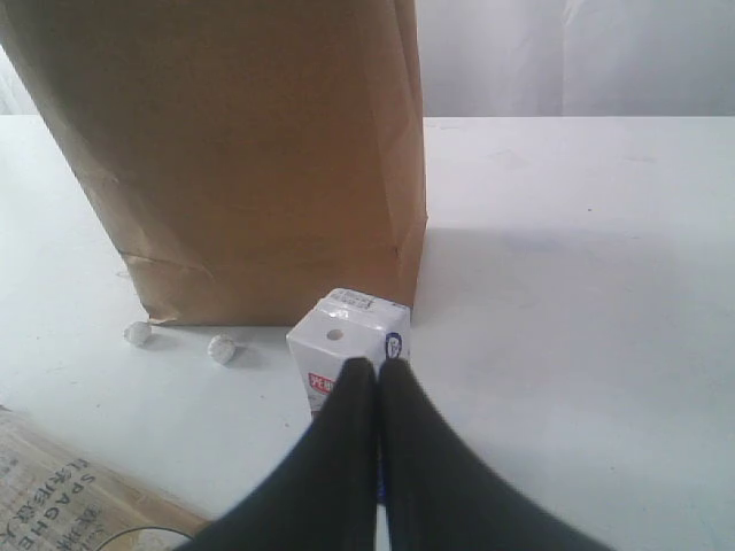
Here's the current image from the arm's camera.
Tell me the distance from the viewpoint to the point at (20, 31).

27.7 cm

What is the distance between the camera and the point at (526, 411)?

32.3 cm

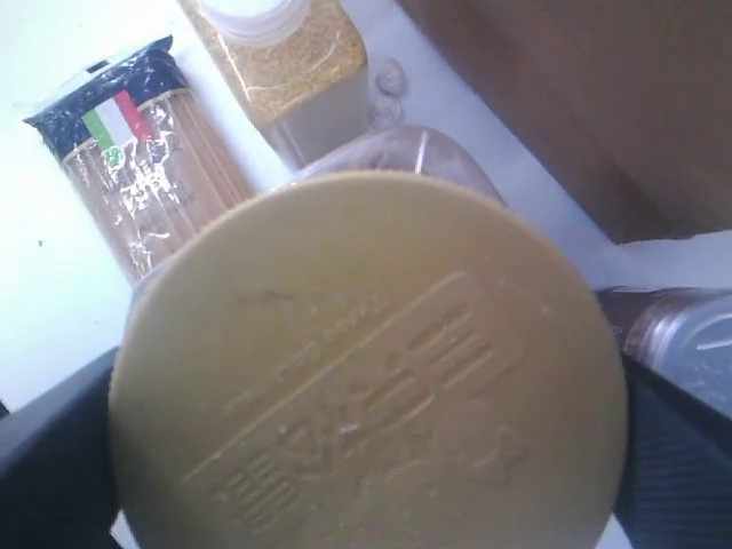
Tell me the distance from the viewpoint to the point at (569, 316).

7.8 cm

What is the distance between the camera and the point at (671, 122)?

18.0 cm

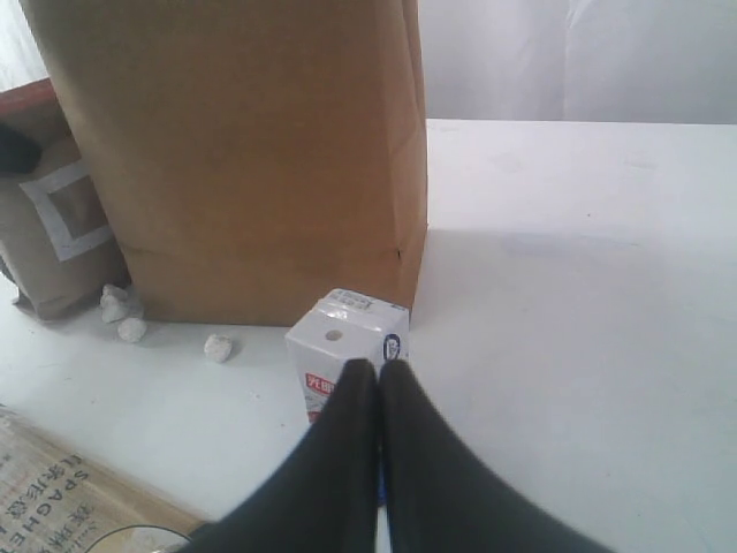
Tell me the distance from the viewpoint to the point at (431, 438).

8.6 cm

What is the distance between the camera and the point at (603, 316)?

38.7 cm

